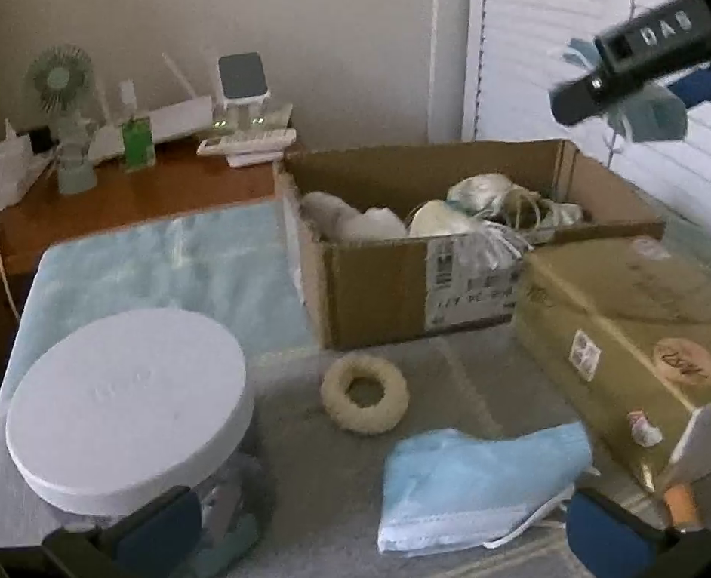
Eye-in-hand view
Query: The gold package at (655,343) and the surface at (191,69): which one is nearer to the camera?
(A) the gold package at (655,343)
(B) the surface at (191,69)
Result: A
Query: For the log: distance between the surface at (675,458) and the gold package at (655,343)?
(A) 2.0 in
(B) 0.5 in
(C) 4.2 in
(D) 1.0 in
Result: A
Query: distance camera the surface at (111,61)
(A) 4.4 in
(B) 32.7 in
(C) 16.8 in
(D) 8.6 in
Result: B
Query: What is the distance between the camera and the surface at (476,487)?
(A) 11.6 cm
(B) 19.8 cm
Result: B
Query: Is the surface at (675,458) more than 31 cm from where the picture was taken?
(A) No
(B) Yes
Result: A
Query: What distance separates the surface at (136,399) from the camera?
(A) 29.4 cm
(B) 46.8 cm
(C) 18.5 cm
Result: C
